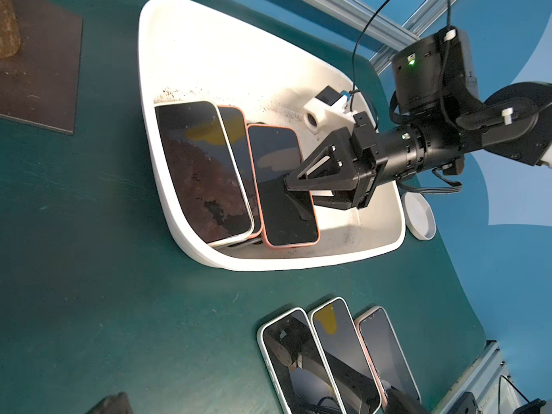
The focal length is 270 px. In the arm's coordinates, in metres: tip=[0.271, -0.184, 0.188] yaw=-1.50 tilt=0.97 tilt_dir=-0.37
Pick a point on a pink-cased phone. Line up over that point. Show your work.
Pink-cased phone: pixel (281, 185)
Going straight down, the gripper lands at: (153, 373)
Offset right in the image ≈ 0.111 m
Offset up in the image ≈ 0.193 m
Image right, in the arm's axes = (cos(yaw), sin(yaw)) = (cos(-1.50), sin(-1.50)) = (0.071, -0.997)
Image up, in the arm's axes = (-sin(yaw), cos(yaw)) = (0.997, 0.071)
Move = offset right × image right + offset up × image up = 0.111 × (0.071, -0.997) + 0.193 × (0.997, 0.071) = (0.200, -0.097) m
New position = tip + move = (0.271, -0.184) + (0.200, -0.097) = (0.471, -0.281) m
Distance to move = √(0.200² + (-0.097)²) = 0.222 m
Lined up to begin with (within 0.02 m)? 0.222 ≥ 0.02, so no
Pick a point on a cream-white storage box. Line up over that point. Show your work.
Cream-white storage box: pixel (295, 264)
Going straight down, the gripper lands at: (153, 373)
Offset right in the image ≈ 0.101 m
Offset up in the image ≈ 0.089 m
Image right, in the arm's axes = (cos(yaw), sin(yaw)) = (cos(-1.50), sin(-1.50)) = (0.071, -0.997)
Image up, in the arm's axes = (-sin(yaw), cos(yaw)) = (0.997, 0.071)
Move = offset right × image right + offset up × image up = 0.101 × (0.071, -0.997) + 0.089 × (0.997, 0.071) = (0.096, -0.094) m
New position = tip + move = (0.271, -0.184) + (0.096, -0.094) = (0.367, -0.278) m
Distance to move = √(0.096² + (-0.094)²) = 0.134 m
Lined up to begin with (within 0.02 m)? 0.134 ≥ 0.02, so no
